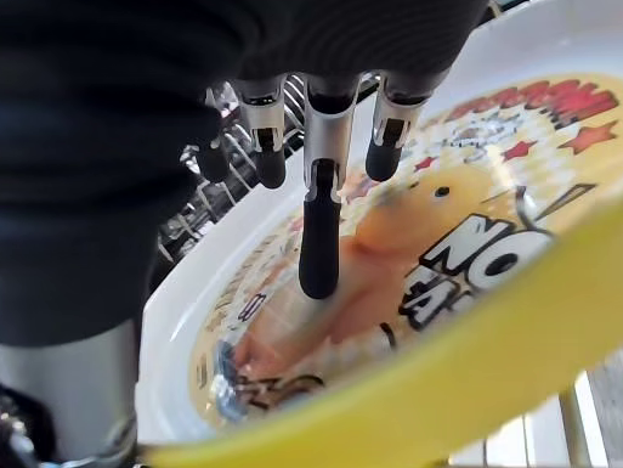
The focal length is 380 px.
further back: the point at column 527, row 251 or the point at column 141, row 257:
The point at column 527, row 251.
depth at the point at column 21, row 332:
2.7 inches.
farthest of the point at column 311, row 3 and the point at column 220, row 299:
The point at column 220, row 299.
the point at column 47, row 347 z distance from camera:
2.9 inches.
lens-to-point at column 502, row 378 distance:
2.9 inches.
